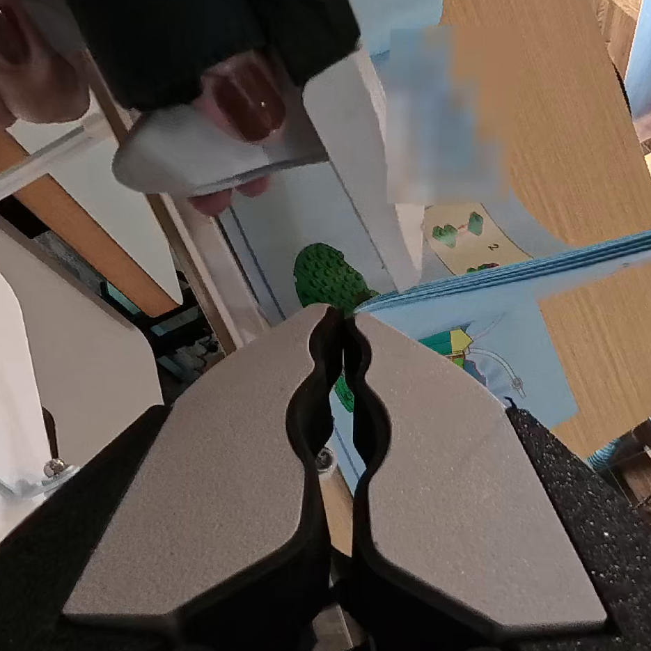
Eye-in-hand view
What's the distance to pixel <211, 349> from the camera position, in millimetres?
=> roughly 2216 millimetres
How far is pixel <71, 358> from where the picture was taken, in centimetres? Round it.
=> roughly 41 centimetres
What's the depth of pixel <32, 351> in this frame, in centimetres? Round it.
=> roughly 37 centimetres
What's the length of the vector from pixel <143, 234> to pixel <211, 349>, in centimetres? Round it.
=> roughly 169 centimetres
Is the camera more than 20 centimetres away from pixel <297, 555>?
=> no
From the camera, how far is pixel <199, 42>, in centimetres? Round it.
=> roughly 10 centimetres
